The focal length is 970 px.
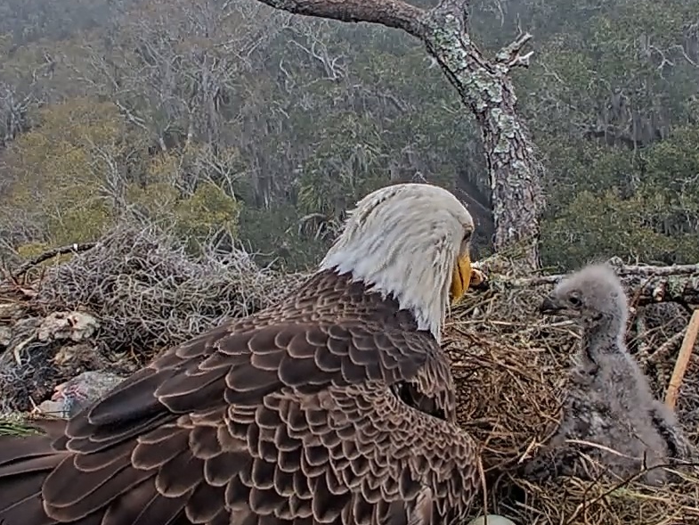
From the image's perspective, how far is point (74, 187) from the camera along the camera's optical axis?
1824 centimetres

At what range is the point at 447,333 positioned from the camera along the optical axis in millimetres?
3602

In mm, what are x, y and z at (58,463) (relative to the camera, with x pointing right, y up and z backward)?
(-676, -467, -2305)

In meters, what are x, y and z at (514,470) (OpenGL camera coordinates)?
(0.50, -0.63, -2.97)

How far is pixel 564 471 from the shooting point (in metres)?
2.86

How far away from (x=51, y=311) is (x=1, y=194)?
2176 cm

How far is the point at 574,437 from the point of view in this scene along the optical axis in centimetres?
286

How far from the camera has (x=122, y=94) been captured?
2877cm

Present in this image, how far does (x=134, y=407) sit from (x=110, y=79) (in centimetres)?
2849

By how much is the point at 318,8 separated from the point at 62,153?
17495mm

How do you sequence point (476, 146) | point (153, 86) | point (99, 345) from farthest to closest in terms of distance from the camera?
point (153, 86)
point (476, 146)
point (99, 345)

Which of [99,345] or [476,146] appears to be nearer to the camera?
[99,345]

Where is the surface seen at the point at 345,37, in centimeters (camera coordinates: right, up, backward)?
(-9, 692, -2967)

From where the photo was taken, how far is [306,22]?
2857 cm

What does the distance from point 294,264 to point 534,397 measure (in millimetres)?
16284

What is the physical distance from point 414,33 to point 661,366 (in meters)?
2.80

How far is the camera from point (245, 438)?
2.38m

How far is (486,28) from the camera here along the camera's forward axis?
3071 centimetres

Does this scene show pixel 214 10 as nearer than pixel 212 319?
No

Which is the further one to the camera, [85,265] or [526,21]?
[526,21]

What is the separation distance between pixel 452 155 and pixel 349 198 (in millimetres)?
2663

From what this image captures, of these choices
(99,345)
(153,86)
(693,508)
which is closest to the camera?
(693,508)

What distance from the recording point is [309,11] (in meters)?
5.53
